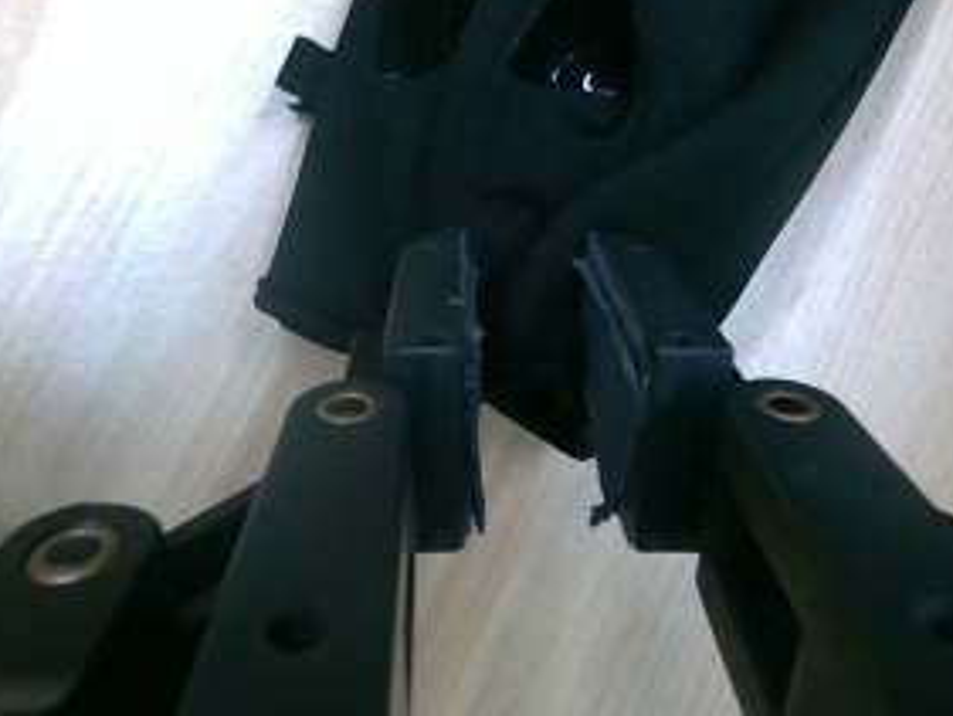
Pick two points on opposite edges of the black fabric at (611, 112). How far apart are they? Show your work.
True size ≈ 8.3 cm
Opposite edges: (358, 1), (799, 195)
Size in the image = √((799 − 358)² + (195 − 1)²) = 482 px
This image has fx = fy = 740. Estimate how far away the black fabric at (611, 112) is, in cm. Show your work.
Depth = focal length × true size ÷ size in the image = 740 × 8.3 ÷ 482 = 12.7 cm
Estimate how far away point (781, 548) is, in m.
0.061
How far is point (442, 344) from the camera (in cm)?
8.0
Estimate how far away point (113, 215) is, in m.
0.138
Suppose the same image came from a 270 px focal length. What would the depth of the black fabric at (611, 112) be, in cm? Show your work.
Depth = focal length × true size ÷ size in the image = 270 × 8.3 ÷ 482 = 4.6 cm
